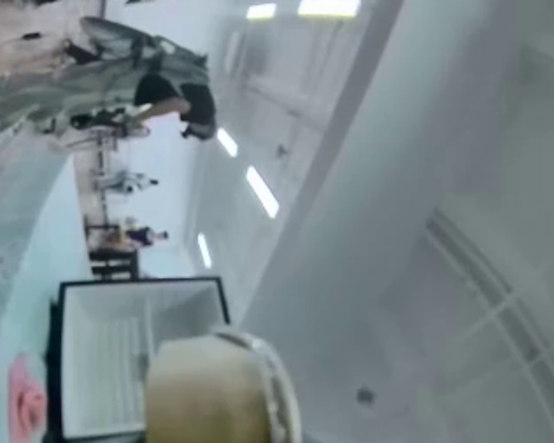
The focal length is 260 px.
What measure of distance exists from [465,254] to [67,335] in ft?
8.362

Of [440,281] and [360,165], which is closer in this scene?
[360,165]

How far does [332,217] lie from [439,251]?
3.581 feet

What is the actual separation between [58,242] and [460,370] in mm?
2745

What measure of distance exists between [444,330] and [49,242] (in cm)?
269.0

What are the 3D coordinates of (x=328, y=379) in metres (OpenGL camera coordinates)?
(0.692, -1.829, -2.803)

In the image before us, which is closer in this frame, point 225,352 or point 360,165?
point 225,352

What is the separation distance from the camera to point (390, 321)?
8.343 feet

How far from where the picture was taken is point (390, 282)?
268.4cm

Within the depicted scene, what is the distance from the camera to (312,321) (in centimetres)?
272.2

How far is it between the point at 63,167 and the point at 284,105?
3478mm

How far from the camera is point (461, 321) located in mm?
1934

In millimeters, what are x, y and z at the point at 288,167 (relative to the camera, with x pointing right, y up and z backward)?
(153, 710, -3613)

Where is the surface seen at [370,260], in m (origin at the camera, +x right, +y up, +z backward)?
(0.850, -0.318, -2.390)

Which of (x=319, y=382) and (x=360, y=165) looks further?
(x=319, y=382)

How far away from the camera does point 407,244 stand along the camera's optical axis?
2427 mm

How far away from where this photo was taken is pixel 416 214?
2227 mm

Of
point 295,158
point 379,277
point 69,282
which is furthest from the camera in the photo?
point 295,158

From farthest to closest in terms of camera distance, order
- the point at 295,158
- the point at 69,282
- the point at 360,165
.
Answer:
the point at 295,158 > the point at 360,165 > the point at 69,282

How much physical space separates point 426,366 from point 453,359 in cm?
27.8

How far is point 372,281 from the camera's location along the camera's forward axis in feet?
8.528

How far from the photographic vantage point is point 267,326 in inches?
100.22

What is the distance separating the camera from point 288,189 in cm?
356.3
